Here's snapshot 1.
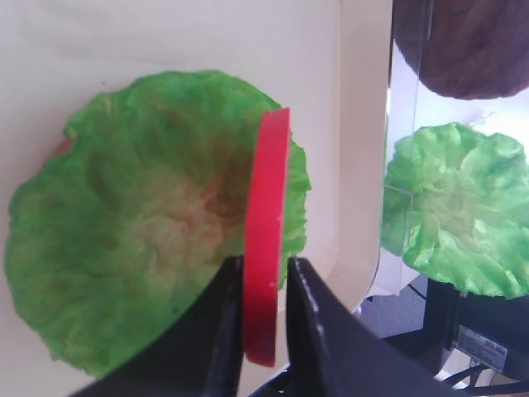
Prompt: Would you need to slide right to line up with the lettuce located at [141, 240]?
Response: Nope.

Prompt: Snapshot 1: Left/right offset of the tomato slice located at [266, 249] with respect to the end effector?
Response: 0.001m left.

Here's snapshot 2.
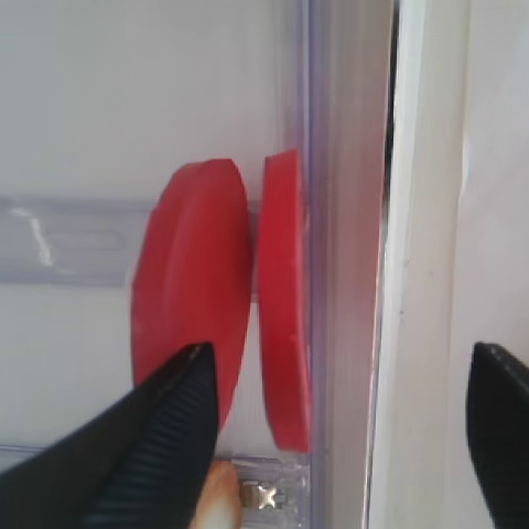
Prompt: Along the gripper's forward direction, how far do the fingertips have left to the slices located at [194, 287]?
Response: 0.012m.

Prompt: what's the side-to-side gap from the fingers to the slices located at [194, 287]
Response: 0.035m left.

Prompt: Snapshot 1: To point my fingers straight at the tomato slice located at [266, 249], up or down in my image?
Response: Up.

